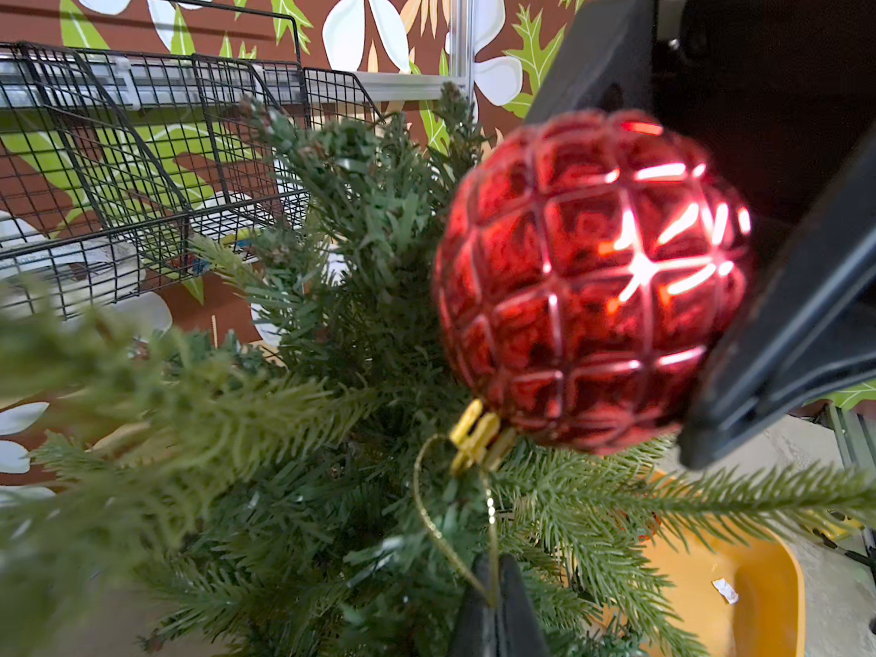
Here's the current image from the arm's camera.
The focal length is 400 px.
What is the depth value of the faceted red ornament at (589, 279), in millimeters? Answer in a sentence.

The depth of the faceted red ornament at (589, 279) is 50 millimeters.

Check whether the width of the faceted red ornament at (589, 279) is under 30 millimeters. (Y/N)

N

